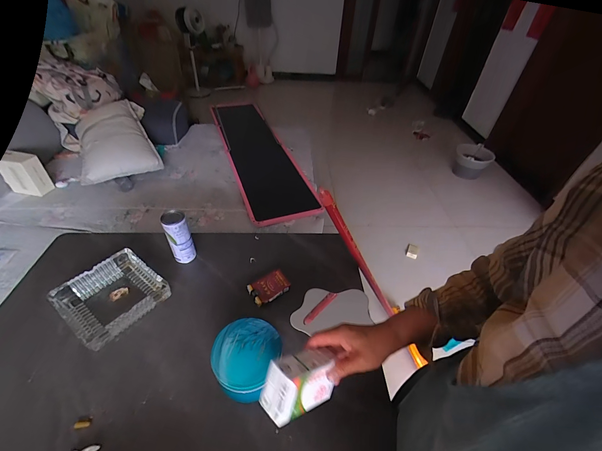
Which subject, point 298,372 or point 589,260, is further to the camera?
point 298,372

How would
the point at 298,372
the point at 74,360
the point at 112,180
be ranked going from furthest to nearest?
the point at 112,180 → the point at 74,360 → the point at 298,372

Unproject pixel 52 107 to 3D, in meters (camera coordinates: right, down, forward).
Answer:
(-1.349, -0.644, 1.533)

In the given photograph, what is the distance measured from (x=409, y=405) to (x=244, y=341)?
291 millimetres

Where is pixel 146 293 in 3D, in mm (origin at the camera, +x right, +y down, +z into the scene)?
(-344, 151, 628)

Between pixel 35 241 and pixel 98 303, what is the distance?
2.492ft

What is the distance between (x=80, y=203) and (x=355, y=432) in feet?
4.577

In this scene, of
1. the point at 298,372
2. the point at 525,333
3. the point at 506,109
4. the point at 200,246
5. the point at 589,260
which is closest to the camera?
the point at 589,260

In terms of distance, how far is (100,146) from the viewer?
1355mm

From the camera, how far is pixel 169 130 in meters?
1.664

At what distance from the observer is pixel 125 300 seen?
24.06 inches

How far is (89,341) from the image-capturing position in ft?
1.706

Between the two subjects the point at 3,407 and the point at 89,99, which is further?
the point at 89,99

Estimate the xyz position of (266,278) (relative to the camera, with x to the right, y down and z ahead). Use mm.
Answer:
(-81, 123, 657)

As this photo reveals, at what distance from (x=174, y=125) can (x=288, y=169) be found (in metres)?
0.721

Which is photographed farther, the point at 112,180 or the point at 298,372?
the point at 112,180

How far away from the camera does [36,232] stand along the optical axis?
1119 mm

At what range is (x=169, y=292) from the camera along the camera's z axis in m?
0.618

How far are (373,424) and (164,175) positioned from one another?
1.403 meters

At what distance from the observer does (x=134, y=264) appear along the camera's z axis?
2.203ft

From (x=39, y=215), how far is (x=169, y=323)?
107.4cm

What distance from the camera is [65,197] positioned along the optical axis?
4.235 feet

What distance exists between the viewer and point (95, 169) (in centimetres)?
128.9
